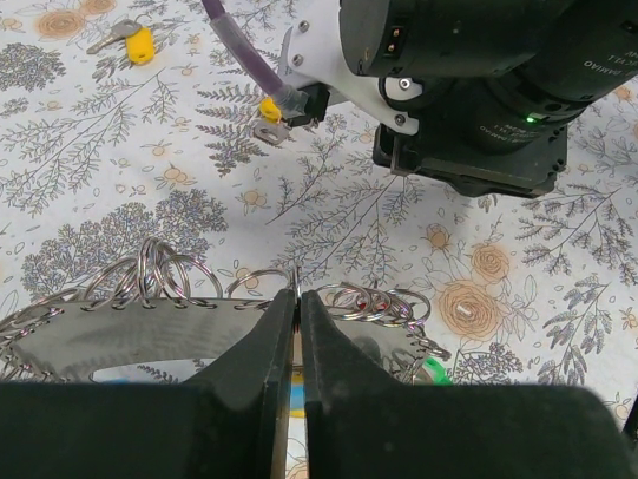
Prompt: At what distance from the camera does the surface at (x=435, y=294) appear? Report lengths in millimetres.
Response: ~299 mm

Prompt: So which is further, the surface at (x=165, y=50) or the surface at (x=120, y=176)?
Response: The surface at (x=165, y=50)

Prompt: Less than 200 mm between the lens and the surface at (x=385, y=245)? (yes/no)
Response: No

Prompt: Let me know the depth of the surface at (x=477, y=185). Report lengths in millimetres.
Response: ~293 mm

Prompt: If I drew a straight line from the surface at (x=120, y=176) to the surface at (x=165, y=50), how long would it be? Report lengths in millimetres.
Response: ~139 mm

